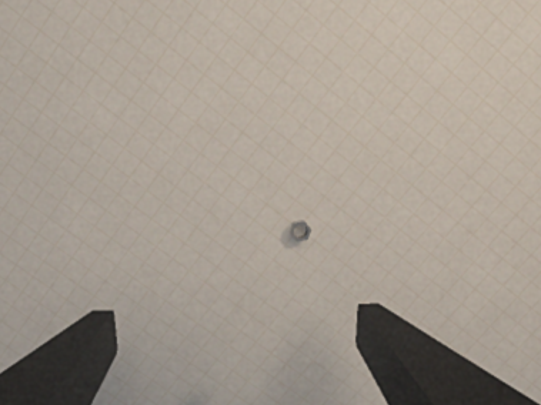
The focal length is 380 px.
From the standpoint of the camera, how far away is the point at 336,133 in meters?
0.193

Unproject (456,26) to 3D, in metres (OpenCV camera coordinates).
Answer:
(0.087, -0.084, 0.191)

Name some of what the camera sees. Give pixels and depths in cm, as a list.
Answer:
- nut [300,237]: 19.5 cm

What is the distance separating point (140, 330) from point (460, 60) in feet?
0.694

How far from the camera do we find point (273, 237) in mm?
198

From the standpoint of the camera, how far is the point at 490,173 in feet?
0.661

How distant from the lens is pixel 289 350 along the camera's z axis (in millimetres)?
207

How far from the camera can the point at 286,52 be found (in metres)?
0.187

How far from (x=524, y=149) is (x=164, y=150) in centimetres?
18.0

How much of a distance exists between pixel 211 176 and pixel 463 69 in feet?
0.435

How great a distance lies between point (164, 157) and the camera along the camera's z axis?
0.620 ft

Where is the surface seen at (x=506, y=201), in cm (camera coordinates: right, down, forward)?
(11.9, 0.0, 20.4)

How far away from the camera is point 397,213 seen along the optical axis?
0.659 feet

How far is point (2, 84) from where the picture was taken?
17.9cm

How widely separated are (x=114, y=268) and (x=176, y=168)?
62 millimetres
